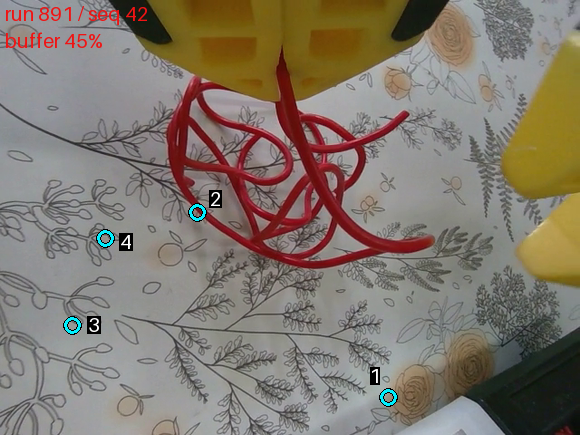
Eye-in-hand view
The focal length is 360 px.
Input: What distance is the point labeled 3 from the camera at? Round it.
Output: The distance between the lens and the point labeled 3 is 0.12 metres.
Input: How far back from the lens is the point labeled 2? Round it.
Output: Along the camera's viewing axis, the point labeled 2 is 0.14 metres out.
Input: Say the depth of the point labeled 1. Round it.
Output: The distance from the camera to the point labeled 1 is 0.17 metres.
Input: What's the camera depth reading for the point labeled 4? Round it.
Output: The image puts the point labeled 4 at a depth of 0.13 metres.
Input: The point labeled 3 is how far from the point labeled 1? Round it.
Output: Measured in 3D, the distance from the point labeled 1 to the point labeled 3 is 0.14 metres.
